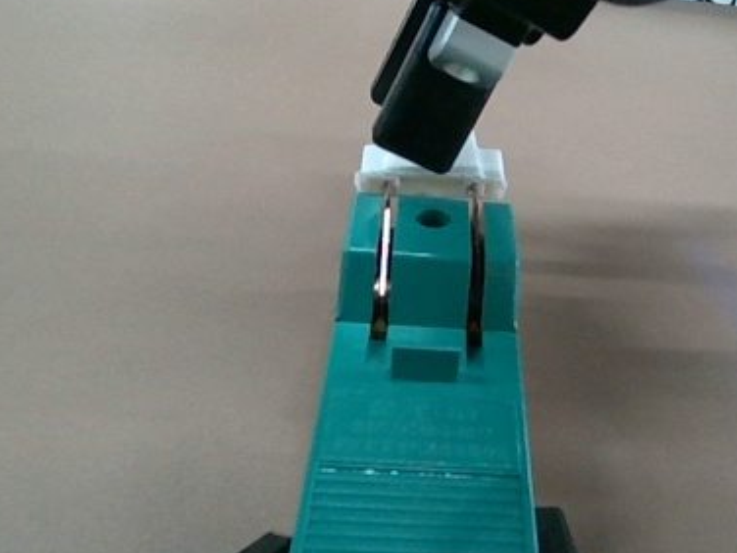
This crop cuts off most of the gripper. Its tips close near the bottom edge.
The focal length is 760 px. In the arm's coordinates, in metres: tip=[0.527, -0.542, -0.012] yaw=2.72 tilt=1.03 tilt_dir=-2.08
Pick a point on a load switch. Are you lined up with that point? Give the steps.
Load switch: pixel (414, 428)
Where the gripper would land if it went straight down: (411, 548)
Gap right in the image: about -0.003 m
Gap up in the image: about 0.004 m
Image right, in the arm's axes = (cos(yaw), sin(yaw)) = (cos(2.72), sin(2.72)) = (-0.912, 0.409)
Image up, in the arm's axes = (-sin(yaw), cos(yaw)) = (-0.409, -0.912)
Move = gap right * image right + gap up * image up = -0.003 * (-0.912, 0.409) + 0.004 * (-0.409, -0.912) = (0.001, -0.005) m
Target = tip + move = (0.527, -0.542) + (0.001, -0.005) = (0.528, -0.547) m
Length of the move = sqrt(0.001^2 + (-0.005)^2) = 0.005 m
Lined up (within 0.02 m)? 0.005 < 0.02, so yes
